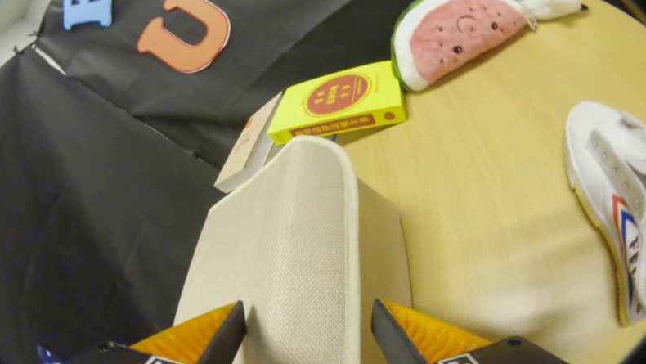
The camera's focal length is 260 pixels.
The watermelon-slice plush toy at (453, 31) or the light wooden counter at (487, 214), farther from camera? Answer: The watermelon-slice plush toy.
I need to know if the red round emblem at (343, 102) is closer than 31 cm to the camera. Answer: No.
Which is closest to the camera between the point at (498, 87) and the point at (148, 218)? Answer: The point at (498, 87).
